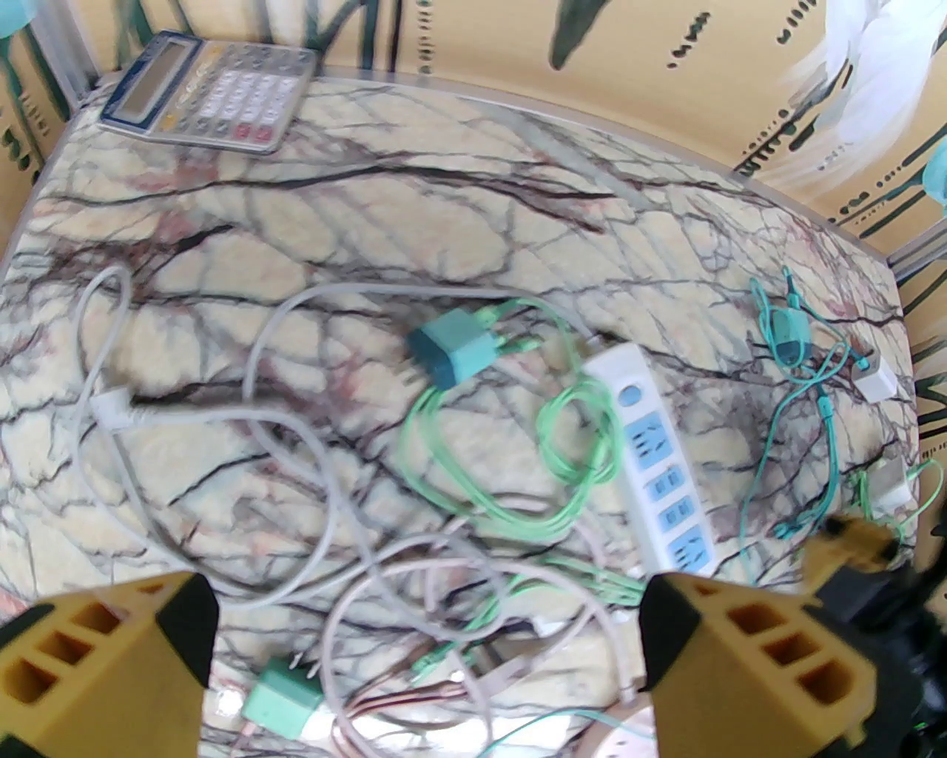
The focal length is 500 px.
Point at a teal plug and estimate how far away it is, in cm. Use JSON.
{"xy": [454, 354], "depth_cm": 29.8}
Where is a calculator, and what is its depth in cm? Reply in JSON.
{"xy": [210, 92], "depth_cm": 35.1}
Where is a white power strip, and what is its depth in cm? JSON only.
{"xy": [661, 473], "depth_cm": 30.7}
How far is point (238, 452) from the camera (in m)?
0.300
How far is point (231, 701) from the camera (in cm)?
25.2
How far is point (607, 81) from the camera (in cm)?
39.7
